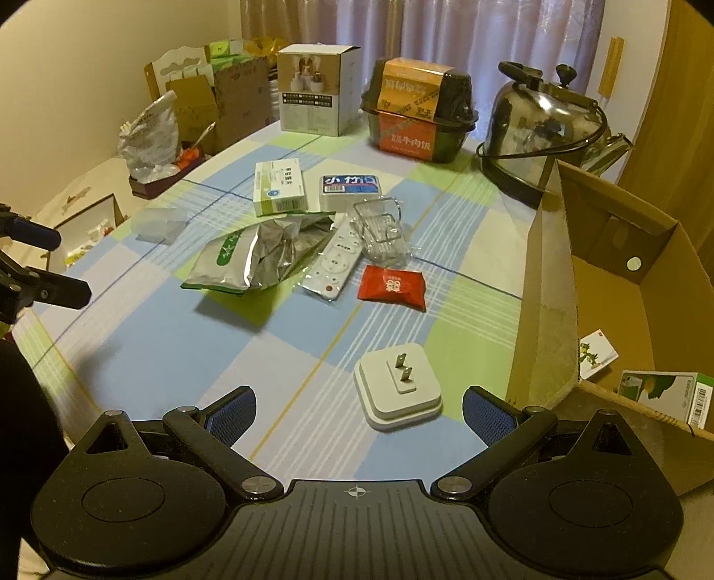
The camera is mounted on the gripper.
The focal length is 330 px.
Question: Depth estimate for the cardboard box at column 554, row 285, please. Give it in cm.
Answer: 23.0

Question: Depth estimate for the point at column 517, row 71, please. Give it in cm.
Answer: 35.7

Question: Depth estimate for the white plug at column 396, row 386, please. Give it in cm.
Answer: 24.8

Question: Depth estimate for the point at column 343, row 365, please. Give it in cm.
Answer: 29.4

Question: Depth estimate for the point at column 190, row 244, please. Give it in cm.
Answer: 39.4

